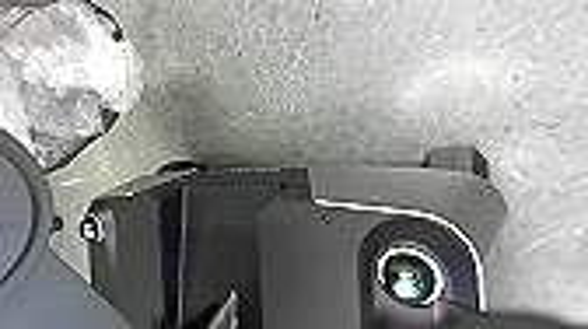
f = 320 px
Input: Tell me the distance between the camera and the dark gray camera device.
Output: 0.343 m
